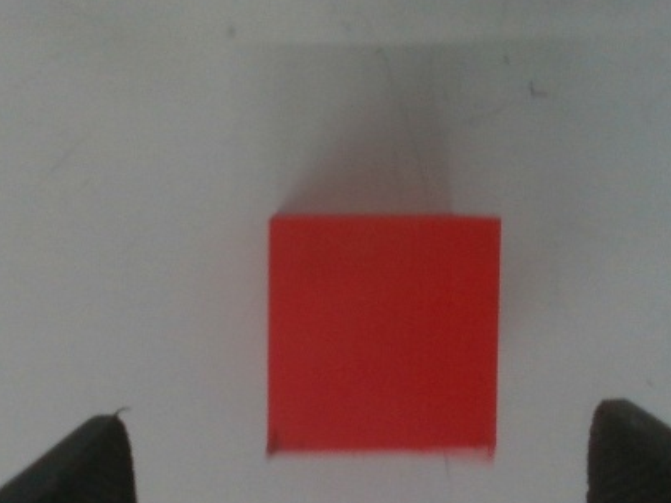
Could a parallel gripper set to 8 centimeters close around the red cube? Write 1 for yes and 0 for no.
1
